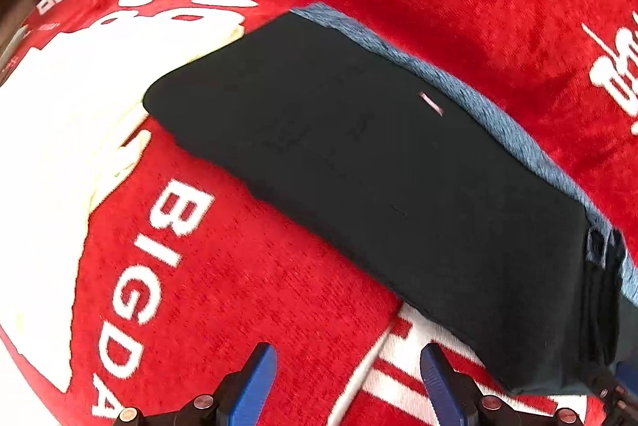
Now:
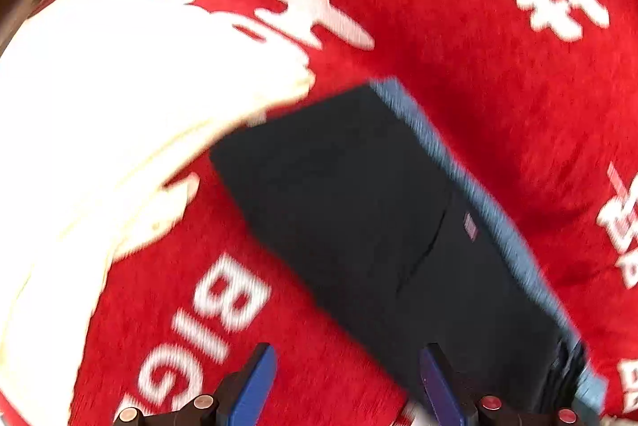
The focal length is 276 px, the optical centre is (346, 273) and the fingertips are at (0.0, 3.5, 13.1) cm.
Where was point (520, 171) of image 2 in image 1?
[484, 50]
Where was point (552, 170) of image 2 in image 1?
[519, 41]
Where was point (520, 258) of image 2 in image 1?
[512, 135]
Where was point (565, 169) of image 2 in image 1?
[533, 37]
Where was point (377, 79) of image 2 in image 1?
[301, 6]
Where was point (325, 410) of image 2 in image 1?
[291, 312]
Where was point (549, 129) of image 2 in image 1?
[497, 0]
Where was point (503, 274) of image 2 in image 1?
[492, 149]
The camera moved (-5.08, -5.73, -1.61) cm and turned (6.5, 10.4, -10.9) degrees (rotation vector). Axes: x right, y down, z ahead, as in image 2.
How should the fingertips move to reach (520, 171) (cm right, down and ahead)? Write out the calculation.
Match in image 1: (484, 50)
Lens distortion: too large to triangulate
Depth by eye ≈ 22.9 cm
Right of the camera ≈ 17.9 cm
Down from the camera ≈ -10.5 cm
Offset = (right, down, depth) − fingertips = (17.9, -10.5, 22.9) − (0.0, 3.5, 13.1) = (17.9, -14.0, 9.8) cm
If I closed now, would that point be between the fingertips? no
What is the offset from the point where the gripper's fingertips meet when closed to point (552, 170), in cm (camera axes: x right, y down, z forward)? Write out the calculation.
Match in image 1: (519, 41)
Lens distortion: too large to triangulate
Depth by eye ≈ 20.5 cm
Right of the camera ≈ 20.8 cm
Down from the camera ≈ -10.3 cm
Offset = (right, down, depth) − fingertips = (20.8, -10.3, 20.5) − (0.0, 3.5, 13.1) = (20.8, -13.8, 7.4) cm
If I closed now, would that point be between the fingertips? no
